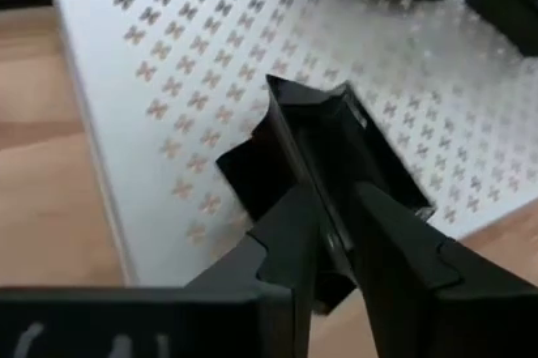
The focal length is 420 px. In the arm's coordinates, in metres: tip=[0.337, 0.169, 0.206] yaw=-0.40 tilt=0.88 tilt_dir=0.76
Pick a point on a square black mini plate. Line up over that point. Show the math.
Square black mini plate: at (319, 146)
Where the gripper would land: (258, 242)
Offset right in the picture ~ 0.007 m
Offset up in the picture ~ 0.026 m
Picture right, in the arm's axes = (cos(yaw), sin(yaw)) = (cos(-0.40), sin(-0.40)) = (0.921, -0.389)
Picture up, in the arm's axes = (-sin(yaw), cos(yaw)) = (0.389, 0.921)
Move = offset right * picture right + offset up * picture up = 0.007 * (0.921, -0.389) + 0.026 * (0.389, 0.921) = (0.017, 0.021) m
Goal = tip + move = (0.337, 0.169) + (0.017, 0.021) = (0.354, 0.190) m
Distance to move = sqrt(0.017**2 + 0.021**2) = 0.027 m
Lined up before the move (within 0.02 m)? 0.027 >= 0.02, so no
